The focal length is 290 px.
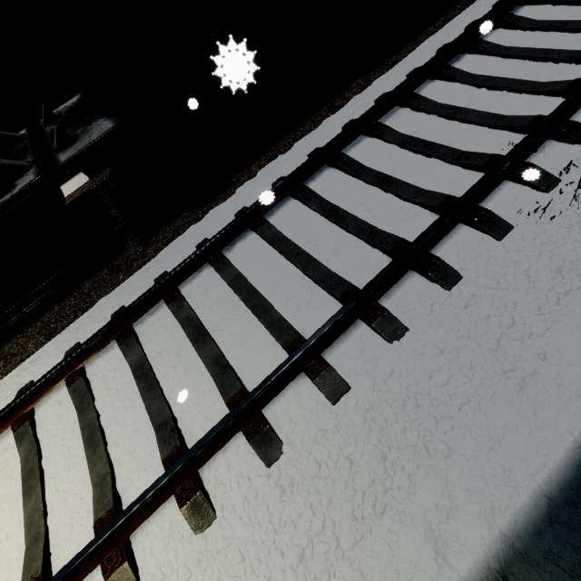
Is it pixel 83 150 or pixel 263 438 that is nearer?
pixel 263 438

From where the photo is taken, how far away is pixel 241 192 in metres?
4.93

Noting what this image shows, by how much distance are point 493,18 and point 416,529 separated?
23.4 feet

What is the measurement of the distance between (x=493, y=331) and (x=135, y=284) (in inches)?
182

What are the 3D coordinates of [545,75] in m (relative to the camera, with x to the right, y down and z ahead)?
(3.45, -2.91, 3.94)

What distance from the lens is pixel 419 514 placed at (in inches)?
83.5

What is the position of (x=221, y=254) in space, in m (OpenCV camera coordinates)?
(-0.93, -0.48, 3.90)

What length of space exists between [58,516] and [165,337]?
195cm

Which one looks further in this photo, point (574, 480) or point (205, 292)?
point (205, 292)

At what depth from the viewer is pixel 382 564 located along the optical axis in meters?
2.05

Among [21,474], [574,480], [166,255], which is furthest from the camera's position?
[166,255]

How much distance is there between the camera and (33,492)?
3.04 metres

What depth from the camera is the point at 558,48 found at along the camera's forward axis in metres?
4.16

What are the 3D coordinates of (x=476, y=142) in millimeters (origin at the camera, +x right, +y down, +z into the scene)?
(2350, -1868, 3678)

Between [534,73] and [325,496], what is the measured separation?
581 centimetres

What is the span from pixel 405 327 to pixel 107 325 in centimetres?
351

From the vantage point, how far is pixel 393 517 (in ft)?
7.09

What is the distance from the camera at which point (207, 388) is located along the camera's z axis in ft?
10.0

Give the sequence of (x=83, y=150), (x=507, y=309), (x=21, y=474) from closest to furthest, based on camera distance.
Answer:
(x=507, y=309), (x=21, y=474), (x=83, y=150)

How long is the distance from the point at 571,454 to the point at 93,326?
5.34 m

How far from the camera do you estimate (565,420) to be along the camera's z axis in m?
2.13

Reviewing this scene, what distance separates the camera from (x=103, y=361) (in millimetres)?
3689

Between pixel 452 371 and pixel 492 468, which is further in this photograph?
pixel 452 371
